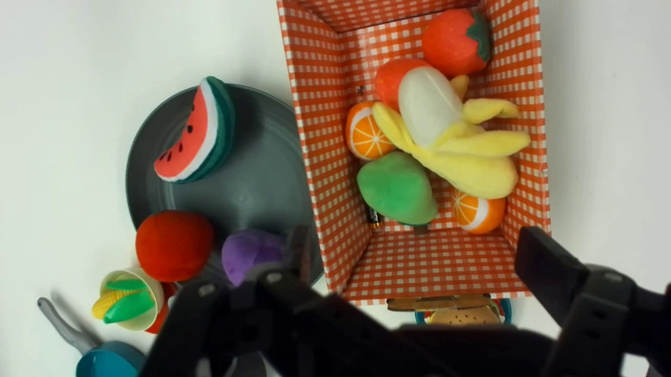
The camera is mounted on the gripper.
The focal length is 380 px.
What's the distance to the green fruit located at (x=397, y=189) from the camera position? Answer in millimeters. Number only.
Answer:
333
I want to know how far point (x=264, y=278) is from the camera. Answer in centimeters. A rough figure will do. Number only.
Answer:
11
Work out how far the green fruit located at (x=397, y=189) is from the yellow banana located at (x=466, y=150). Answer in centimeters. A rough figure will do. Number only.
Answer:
7
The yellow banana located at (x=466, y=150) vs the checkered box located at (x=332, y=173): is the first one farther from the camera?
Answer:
no
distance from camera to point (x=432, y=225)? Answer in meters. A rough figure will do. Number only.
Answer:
0.40
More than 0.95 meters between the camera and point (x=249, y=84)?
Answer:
no
